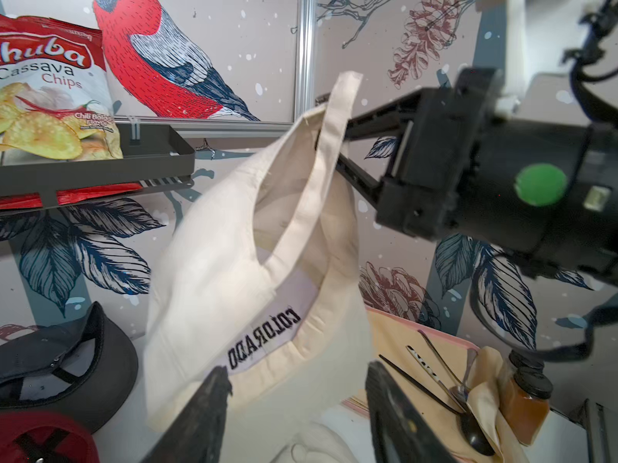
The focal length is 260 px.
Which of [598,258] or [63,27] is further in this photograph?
[63,27]

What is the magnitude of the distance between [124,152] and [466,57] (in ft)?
2.161

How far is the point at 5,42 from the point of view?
1.050 ft

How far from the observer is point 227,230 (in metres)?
0.155

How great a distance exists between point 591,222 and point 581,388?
64.8 cm

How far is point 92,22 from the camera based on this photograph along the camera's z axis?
0.409 m

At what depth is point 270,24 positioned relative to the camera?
0.642m

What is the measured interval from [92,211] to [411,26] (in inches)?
29.12

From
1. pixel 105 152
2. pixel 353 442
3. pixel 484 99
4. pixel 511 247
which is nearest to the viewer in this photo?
pixel 484 99

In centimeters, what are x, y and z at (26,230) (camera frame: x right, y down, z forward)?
(-48.8, -0.1, 42.0)

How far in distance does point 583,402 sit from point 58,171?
929 millimetres

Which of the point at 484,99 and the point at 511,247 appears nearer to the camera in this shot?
the point at 484,99

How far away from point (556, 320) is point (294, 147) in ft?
2.036

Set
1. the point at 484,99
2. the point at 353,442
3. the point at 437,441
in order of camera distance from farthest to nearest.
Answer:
the point at 353,442 > the point at 484,99 > the point at 437,441

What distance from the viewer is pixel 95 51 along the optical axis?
388 millimetres

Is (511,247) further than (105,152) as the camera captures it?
No

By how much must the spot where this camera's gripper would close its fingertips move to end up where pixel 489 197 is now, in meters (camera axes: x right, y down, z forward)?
(0.082, -0.062, 0.019)

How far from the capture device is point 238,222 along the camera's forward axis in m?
0.156

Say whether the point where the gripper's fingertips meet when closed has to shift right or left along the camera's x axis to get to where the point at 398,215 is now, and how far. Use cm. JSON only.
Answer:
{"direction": "right", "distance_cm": 4.4}

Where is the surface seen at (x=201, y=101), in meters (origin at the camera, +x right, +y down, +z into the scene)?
(-0.248, -0.280, 0.580)

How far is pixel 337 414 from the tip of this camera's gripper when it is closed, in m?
0.427

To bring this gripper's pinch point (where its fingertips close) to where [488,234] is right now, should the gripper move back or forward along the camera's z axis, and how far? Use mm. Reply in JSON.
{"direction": "forward", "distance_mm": 29}

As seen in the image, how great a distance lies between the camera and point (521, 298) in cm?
54.8

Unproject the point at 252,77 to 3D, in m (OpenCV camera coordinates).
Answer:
(-0.147, -0.369, 0.649)

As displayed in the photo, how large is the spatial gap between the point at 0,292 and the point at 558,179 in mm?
702

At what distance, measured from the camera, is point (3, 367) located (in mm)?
383

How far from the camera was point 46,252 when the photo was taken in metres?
0.447
